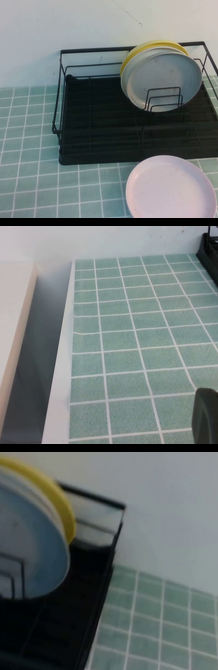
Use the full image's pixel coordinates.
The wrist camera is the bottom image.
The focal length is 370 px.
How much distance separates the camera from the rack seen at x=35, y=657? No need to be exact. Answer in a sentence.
The rack seen at x=35, y=657 lies at roughly 0.48m from the camera.
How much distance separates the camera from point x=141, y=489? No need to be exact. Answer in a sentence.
Point x=141, y=489 lies at roughly 0.54m from the camera.
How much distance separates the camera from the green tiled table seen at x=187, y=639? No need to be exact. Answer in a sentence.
The green tiled table seen at x=187, y=639 lies at roughly 0.57m from the camera.
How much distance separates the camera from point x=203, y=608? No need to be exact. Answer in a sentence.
Point x=203, y=608 lies at roughly 0.63m from the camera.
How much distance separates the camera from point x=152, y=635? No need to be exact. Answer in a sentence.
Point x=152, y=635 lies at roughly 0.56m from the camera.
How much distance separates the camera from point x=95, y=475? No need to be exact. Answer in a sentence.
Point x=95, y=475 lies at roughly 0.54m from the camera.
